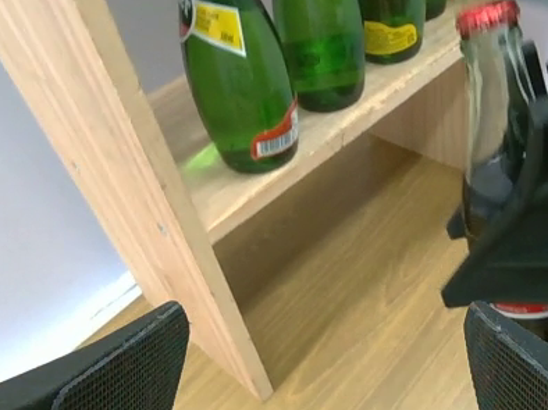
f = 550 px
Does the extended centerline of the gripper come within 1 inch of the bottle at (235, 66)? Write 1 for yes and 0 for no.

0

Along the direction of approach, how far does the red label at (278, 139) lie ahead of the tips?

About 8.6 inches

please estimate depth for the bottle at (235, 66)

About 13.1 inches

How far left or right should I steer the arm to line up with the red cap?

2.9 inches right

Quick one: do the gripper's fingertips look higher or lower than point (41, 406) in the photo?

Higher

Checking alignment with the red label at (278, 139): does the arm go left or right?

Left

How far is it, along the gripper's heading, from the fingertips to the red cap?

About 5.7 inches

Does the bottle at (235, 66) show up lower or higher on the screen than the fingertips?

Higher

